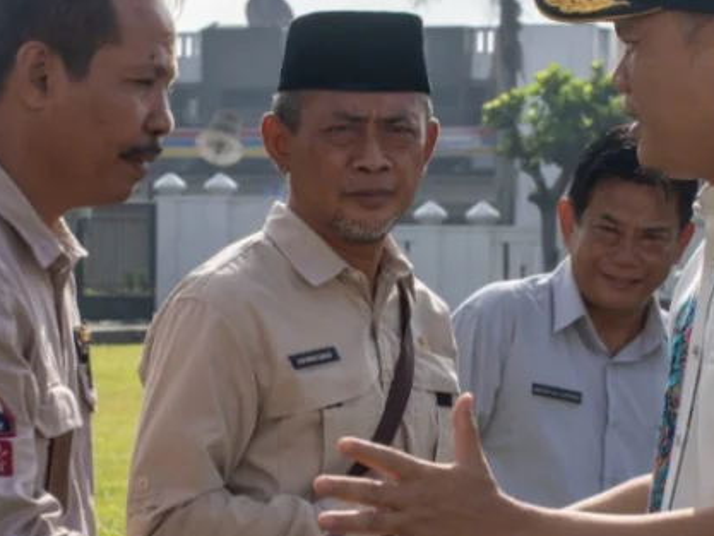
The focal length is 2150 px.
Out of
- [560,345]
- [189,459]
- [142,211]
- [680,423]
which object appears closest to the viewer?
[680,423]

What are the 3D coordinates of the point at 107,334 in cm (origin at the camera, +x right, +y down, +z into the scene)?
(-488, 130, 4202)

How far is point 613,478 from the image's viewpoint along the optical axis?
5.28m

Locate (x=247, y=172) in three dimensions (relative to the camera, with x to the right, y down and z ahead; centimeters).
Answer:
(-323, -282, 6367)

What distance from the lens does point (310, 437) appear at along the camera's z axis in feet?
13.5

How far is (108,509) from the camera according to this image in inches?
585

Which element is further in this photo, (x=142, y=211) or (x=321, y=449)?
(x=142, y=211)

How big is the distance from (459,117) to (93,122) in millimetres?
61542

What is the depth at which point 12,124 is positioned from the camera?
349 centimetres

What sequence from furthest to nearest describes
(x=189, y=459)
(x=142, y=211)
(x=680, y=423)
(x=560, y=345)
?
(x=142, y=211)
(x=560, y=345)
(x=189, y=459)
(x=680, y=423)

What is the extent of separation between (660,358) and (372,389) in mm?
1481

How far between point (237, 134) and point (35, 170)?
181ft

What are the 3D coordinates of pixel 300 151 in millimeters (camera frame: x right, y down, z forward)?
(-115, -237, 4401)

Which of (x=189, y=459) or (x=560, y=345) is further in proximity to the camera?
(x=560, y=345)

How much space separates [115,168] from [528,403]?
203 centimetres

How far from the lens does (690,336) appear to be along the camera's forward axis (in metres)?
3.08

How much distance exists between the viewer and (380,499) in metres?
2.79

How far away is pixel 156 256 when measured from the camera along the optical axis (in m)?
53.1

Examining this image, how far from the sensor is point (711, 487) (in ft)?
9.49

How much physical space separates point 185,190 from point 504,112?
29.2 ft

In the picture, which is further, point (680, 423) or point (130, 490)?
point (130, 490)

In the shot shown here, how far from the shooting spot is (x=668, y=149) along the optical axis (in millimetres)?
3037

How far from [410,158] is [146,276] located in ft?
167
